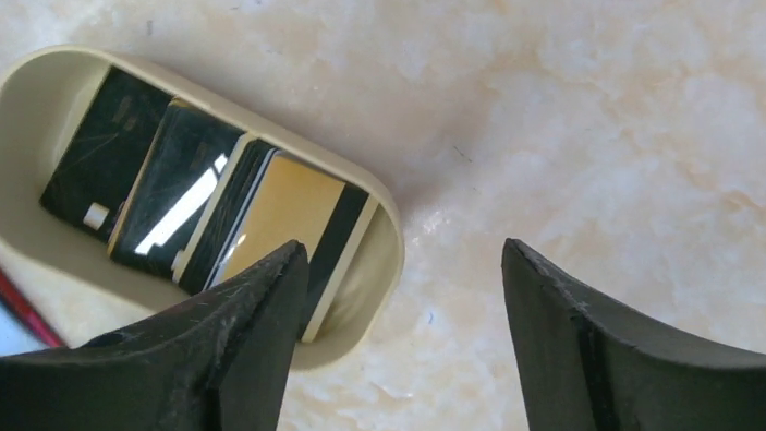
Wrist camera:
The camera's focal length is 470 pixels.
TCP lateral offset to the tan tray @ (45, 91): Left 16.4 cm
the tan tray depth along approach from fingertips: 8.9 cm
